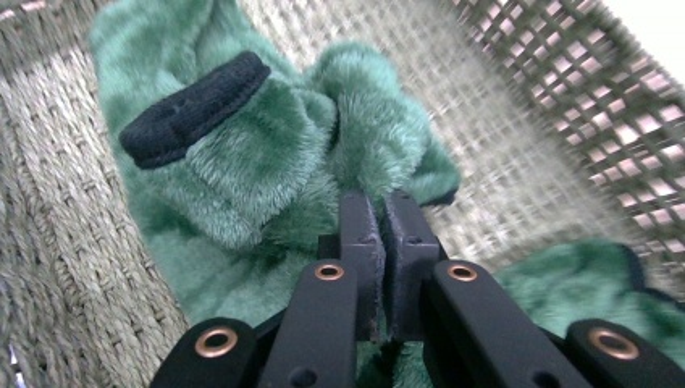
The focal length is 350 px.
pixel (83, 76)/pixel (173, 320) farther from lens = pixel (83, 76)
pixel (571, 262) vs pixel (214, 194) nearer = pixel (214, 194)
closer to viewer pixel (277, 164) vs pixel (677, 233) = pixel (277, 164)
